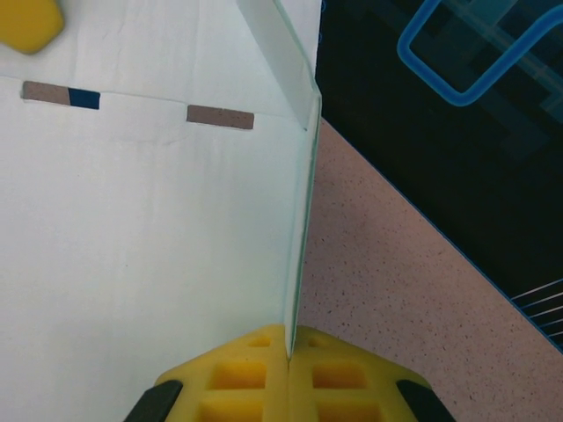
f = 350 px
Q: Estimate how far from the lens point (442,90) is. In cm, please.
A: 46.3cm
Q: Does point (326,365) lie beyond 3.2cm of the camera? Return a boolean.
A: True
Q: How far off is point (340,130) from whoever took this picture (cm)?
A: 59.7cm
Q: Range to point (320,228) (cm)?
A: 44.8cm
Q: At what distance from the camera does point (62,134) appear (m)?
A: 0.098m
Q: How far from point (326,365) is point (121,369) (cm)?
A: 7.0cm
